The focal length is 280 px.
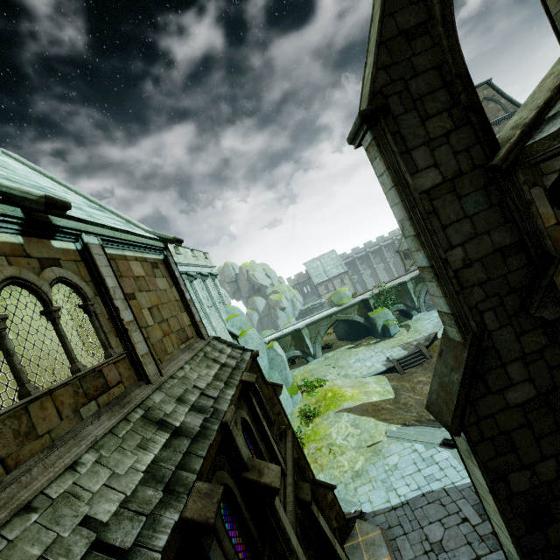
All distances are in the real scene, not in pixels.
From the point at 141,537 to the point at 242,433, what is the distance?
4.46 metres

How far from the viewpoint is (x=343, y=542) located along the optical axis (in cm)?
1194

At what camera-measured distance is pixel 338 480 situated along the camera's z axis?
1580 centimetres

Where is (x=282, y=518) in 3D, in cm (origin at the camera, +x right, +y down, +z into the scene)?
(5, 563, 661)

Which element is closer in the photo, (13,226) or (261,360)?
(13,226)

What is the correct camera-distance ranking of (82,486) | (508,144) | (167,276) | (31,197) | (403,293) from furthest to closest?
1. (403,293)
2. (167,276)
3. (508,144)
4. (31,197)
5. (82,486)

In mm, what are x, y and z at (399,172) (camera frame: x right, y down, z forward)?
(2408, -2161, 5645)

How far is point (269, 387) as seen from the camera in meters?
11.8

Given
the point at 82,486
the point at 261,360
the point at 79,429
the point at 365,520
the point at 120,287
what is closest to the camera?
the point at 82,486

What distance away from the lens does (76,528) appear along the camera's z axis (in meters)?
3.25

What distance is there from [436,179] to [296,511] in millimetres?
9804

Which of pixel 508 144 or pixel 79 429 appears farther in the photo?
pixel 508 144

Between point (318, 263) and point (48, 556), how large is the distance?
69224mm

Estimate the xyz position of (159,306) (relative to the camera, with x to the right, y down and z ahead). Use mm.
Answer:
(-3790, 841, 8820)

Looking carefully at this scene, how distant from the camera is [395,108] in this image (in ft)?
18.2

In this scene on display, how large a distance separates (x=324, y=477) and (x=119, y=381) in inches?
610

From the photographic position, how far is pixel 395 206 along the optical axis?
240 inches

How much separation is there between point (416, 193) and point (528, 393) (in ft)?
15.0

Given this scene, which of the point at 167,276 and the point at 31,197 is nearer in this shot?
the point at 31,197

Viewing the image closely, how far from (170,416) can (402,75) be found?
8329 millimetres

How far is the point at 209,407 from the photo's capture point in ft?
22.0

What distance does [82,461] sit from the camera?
3.99 meters

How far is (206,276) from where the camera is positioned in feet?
78.7
